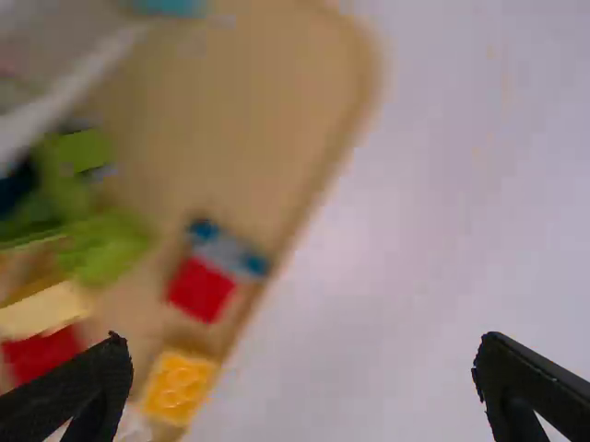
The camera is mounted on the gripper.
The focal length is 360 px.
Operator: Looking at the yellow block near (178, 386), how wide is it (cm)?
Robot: Just about 4.0 centimetres.
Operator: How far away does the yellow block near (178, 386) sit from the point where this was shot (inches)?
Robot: It's 9.2 inches away.
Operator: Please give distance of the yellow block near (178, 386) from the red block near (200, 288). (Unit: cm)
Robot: Estimated: 7.5 centimetres.
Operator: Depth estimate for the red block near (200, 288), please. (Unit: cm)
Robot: Somewhere near 21.0 centimetres.
